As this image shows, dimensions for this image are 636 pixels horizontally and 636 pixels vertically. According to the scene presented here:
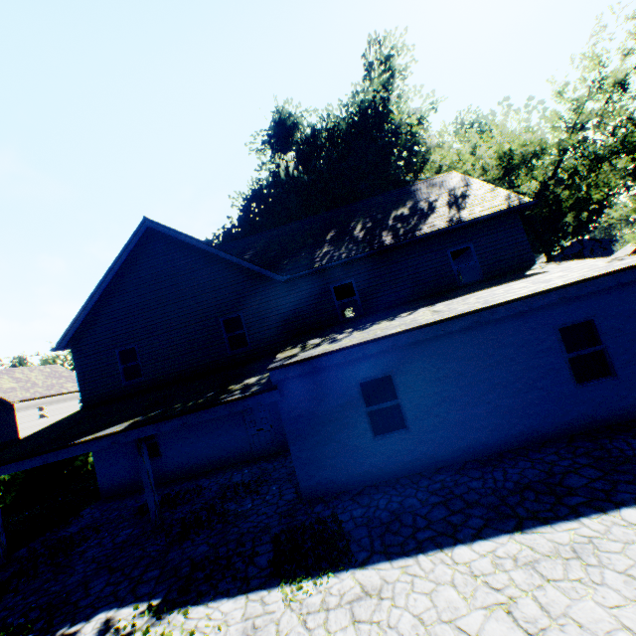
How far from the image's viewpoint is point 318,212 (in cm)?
2244

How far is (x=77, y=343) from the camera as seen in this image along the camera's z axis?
47.5 feet

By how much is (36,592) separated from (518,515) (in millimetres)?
10439

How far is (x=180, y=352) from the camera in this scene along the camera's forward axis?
45.8 ft

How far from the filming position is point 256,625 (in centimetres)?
457

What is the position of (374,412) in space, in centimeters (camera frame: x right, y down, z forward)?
(148, 250, 837)

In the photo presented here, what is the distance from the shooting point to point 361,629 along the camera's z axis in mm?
4027

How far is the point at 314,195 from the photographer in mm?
24016

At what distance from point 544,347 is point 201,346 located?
482 inches

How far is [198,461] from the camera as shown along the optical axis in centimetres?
1349

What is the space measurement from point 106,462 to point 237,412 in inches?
247

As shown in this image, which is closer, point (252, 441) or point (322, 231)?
point (252, 441)

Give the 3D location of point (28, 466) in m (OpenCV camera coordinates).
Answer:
(-8.06, 4.14, 8.85)

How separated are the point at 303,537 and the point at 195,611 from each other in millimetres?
2106

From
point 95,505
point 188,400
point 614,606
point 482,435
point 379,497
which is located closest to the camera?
point 614,606

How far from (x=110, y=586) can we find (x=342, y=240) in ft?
44.0

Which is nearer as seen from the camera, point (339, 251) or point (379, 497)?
point (379, 497)

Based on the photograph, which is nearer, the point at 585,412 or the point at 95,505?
the point at 585,412

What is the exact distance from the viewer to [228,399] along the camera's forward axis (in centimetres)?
831

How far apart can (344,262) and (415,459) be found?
312 inches

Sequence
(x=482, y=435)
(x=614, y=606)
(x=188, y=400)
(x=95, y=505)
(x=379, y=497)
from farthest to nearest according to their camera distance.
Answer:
(x=95, y=505), (x=188, y=400), (x=482, y=435), (x=379, y=497), (x=614, y=606)

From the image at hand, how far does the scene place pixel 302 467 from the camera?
26.7ft

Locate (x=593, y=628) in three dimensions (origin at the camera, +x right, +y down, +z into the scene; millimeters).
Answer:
(2852, 3212, 3289)
